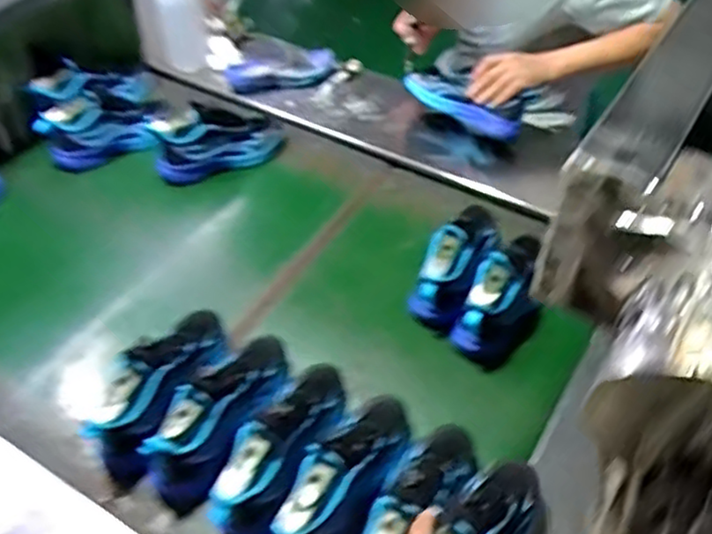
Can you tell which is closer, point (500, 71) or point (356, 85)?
point (500, 71)

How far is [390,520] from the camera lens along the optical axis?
2.620 ft

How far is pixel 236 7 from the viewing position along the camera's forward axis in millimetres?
1786

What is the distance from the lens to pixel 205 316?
1055 mm

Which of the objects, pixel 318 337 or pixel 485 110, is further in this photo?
pixel 485 110

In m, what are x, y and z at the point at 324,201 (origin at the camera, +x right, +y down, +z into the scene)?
(-0.065, -0.138, 1.472)

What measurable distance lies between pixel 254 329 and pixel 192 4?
88.9 cm

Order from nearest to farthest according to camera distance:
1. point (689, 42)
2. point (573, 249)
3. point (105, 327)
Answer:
point (573, 249) < point (689, 42) < point (105, 327)

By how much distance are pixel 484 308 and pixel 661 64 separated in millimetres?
658

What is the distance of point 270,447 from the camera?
87.1 centimetres

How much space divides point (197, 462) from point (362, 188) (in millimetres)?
639

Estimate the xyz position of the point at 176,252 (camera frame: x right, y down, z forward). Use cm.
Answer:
(-37.0, -3.1, 146.6)

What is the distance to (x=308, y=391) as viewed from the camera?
101.2 centimetres

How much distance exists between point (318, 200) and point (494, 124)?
1.281 ft

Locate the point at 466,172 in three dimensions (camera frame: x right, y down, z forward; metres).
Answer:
(0.227, -0.194, 1.430)

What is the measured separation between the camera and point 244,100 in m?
1.560

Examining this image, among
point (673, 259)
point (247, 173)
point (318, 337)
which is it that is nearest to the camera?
point (673, 259)

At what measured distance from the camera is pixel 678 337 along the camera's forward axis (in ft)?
0.888

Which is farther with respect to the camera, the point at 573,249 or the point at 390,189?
the point at 390,189

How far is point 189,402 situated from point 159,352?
0.120 metres

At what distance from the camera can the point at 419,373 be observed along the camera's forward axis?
1.091 metres

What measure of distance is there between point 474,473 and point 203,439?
1.135ft

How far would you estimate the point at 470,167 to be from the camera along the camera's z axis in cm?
142.7
